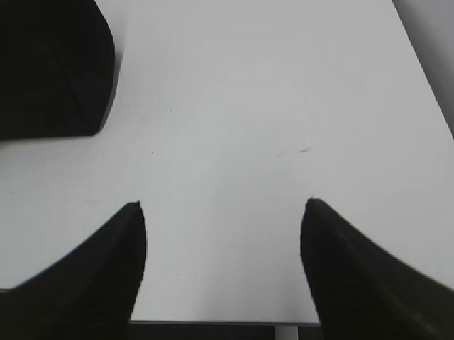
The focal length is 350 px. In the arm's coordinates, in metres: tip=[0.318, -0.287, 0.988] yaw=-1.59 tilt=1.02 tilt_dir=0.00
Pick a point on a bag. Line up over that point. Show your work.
Bag: pixel (50, 71)
Where the gripper would land: (227, 326)
Gap right in the picture ≈ -0.152 m
Gap up in the picture ≈ 0.190 m
Picture right, in the arm's axes = (cos(yaw), sin(yaw)) = (cos(-1.59), sin(-1.59)) = (-0.019, -1.000)
Picture up, in the arm's axes = (-sin(yaw), cos(yaw)) = (1.000, -0.019)
Move = gap right * picture right + gap up * picture up = -0.152 * (-0.019, -1.000) + 0.190 * (1.000, -0.019) = (0.193, 0.148) m
New position = tip + move = (0.318, -0.287) + (0.193, 0.148) = (0.511, -0.139) m
Length of the move = sqrt(0.193^2 + 0.148^2) = 0.243 m
Lined up to begin with (within 0.02 m)? 0.243 >= 0.02, so no
